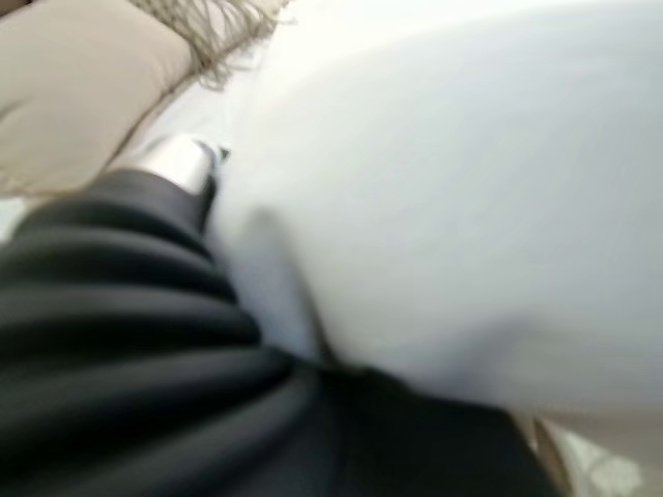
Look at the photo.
the surface at 91,115 distance to camera: 56 cm
direct distance the surface at 48,125–the surface at 128,21: 39 cm
farther from viewpoint the surface at 48,125 vs the surface at 94,41: the surface at 94,41
distance camera to the surface at 30,176: 51 cm
